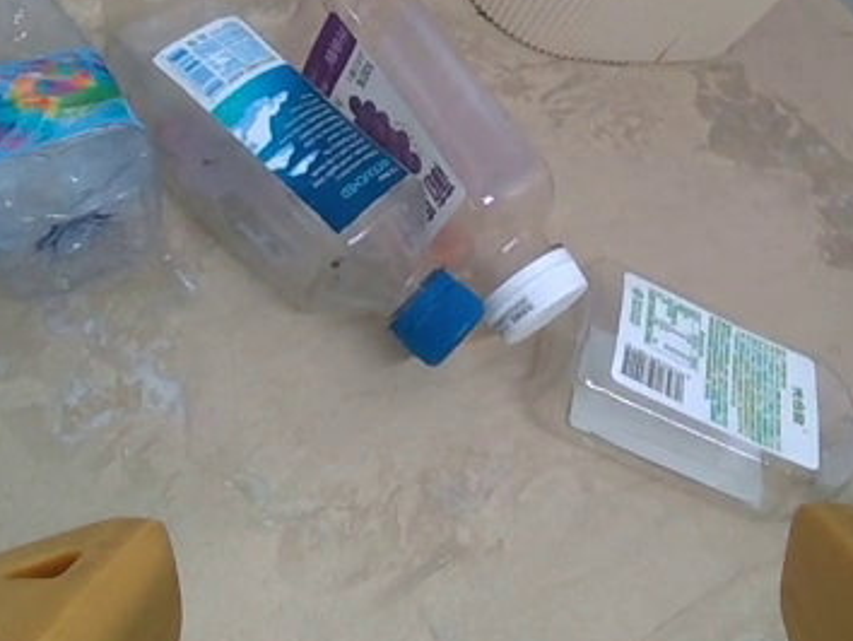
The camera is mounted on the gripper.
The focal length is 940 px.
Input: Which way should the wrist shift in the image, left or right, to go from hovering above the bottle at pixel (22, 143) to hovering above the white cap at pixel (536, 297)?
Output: Right.
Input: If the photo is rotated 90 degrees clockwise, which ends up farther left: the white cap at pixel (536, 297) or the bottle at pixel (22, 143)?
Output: The white cap.
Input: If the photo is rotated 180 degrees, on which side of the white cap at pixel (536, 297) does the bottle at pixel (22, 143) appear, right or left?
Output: Right.
